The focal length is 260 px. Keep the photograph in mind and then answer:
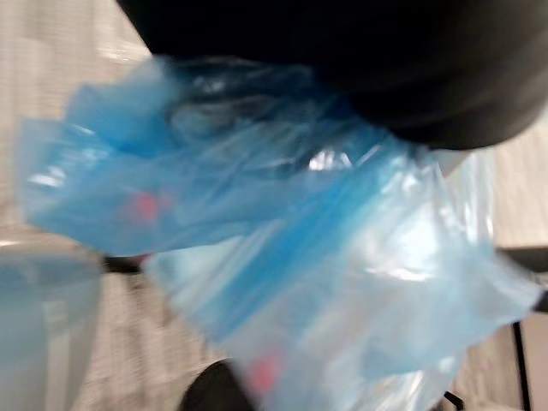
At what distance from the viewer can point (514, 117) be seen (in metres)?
0.125

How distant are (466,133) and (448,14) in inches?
2.33

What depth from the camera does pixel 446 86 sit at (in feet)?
0.350

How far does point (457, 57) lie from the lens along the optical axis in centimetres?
9.9

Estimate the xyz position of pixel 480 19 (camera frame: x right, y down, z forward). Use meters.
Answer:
(0.067, -0.066, 0.087)

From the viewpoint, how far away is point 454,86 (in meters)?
0.106

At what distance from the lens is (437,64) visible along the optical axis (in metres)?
0.101

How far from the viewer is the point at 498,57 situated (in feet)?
0.322

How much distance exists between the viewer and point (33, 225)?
17.7 cm

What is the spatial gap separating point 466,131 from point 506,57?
3.4cm

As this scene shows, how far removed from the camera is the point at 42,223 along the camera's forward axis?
7.00 inches

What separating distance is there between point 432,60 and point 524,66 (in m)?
0.038

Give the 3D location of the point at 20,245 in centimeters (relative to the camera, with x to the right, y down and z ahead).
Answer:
(-25.4, 3.1, 24.7)

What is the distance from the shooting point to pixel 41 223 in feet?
0.582

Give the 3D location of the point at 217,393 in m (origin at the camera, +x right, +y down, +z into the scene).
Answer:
(-0.125, 0.349, 0.500)
